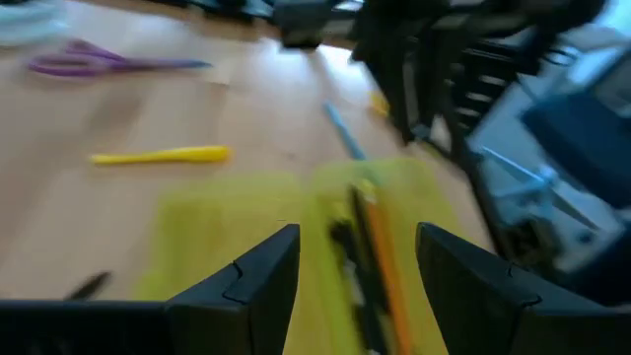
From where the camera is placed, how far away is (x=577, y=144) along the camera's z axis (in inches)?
44.29

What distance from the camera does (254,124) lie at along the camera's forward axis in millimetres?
412

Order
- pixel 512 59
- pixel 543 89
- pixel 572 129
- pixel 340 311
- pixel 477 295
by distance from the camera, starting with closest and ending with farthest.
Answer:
pixel 477 295 → pixel 340 311 → pixel 512 59 → pixel 572 129 → pixel 543 89

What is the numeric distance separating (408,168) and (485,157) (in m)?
1.497

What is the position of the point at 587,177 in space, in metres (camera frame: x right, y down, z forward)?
(0.956, -0.010, 1.123)

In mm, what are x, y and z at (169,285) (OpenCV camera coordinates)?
(-127, 89, 270)

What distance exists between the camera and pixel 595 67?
1278 millimetres

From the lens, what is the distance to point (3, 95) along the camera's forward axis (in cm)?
35.3

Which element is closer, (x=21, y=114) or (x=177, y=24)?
(x=21, y=114)

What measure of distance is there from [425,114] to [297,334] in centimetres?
20.5

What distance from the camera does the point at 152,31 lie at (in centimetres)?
48.9

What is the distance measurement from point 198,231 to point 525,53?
0.711 m

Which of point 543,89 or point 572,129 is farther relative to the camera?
point 543,89

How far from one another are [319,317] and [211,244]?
121mm

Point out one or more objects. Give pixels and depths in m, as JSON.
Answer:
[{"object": "box", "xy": [245, 222], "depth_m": 0.323}]

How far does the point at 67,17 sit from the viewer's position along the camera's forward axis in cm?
46.4

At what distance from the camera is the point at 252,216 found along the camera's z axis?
0.329 metres

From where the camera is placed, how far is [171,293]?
0.267 metres
